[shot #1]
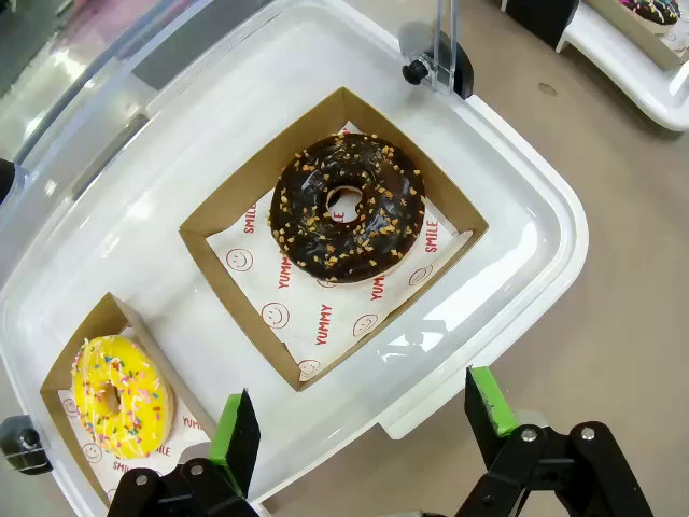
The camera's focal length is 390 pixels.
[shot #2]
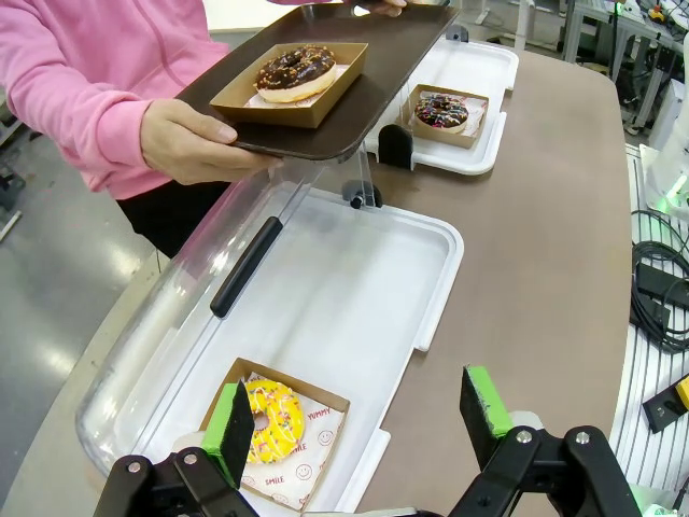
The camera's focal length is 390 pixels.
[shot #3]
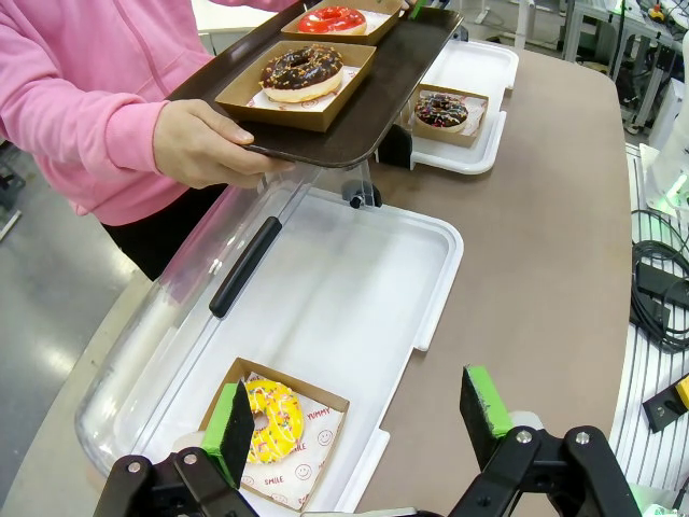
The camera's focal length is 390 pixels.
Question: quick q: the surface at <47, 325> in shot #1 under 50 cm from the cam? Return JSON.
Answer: {"estimate": true}

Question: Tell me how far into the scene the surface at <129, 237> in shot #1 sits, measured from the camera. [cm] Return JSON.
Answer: {"estimate_cm": 27.9}

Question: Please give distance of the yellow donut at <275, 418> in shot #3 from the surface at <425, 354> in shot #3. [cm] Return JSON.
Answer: {"estimate_cm": 18.6}

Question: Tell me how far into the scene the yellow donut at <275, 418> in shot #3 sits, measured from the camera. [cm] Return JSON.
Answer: {"estimate_cm": 38.3}

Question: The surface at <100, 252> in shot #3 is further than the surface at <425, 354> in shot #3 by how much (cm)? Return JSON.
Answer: {"estimate_cm": 142.7}

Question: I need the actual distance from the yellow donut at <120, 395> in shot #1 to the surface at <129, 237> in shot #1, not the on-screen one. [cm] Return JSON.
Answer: {"estimate_cm": 12.4}

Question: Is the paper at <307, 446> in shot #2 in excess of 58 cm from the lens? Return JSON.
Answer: {"estimate": false}

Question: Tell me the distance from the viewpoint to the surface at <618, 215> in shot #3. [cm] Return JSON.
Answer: {"estimate_cm": 50.9}

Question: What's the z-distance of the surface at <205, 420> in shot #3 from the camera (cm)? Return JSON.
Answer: {"estimate_cm": 40.6}

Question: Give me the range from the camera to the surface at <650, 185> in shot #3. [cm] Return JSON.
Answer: {"estimate_cm": 69.1}

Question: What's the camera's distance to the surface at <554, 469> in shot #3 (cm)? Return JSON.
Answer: {"estimate_cm": 8.2}

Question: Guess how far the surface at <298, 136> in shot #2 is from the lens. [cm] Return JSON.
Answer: {"estimate_cm": 31.7}

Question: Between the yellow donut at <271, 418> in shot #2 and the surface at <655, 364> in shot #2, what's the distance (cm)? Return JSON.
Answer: {"estimate_cm": 63.4}

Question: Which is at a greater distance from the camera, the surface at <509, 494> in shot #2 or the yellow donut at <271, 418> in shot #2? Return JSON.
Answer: {"estimate": "yellow donut at <271, 418> in shot #2"}

